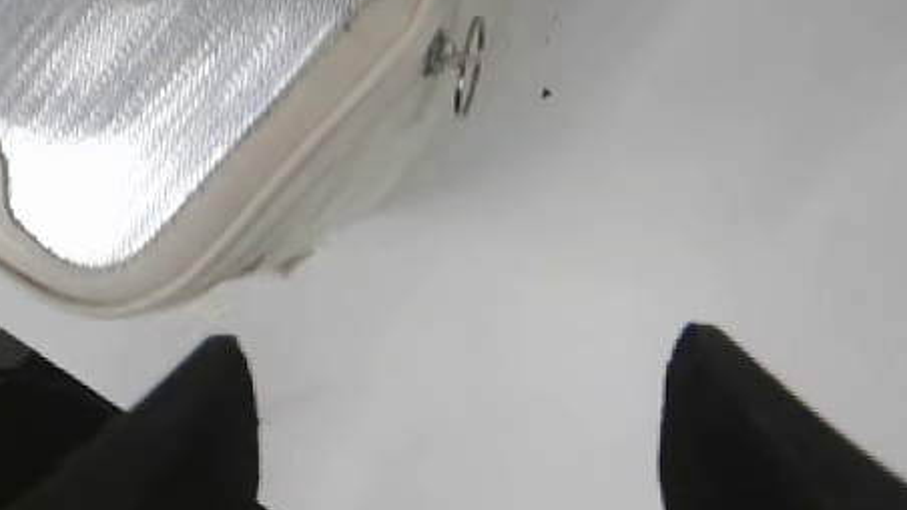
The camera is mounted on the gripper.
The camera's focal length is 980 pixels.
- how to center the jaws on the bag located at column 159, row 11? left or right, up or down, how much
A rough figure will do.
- Slide 7 centimeters left and 2 centimeters up.
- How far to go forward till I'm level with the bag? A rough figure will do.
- That'd be 12 centimeters.
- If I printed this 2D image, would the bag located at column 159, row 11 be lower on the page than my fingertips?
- No.
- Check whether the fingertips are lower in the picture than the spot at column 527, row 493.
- No.
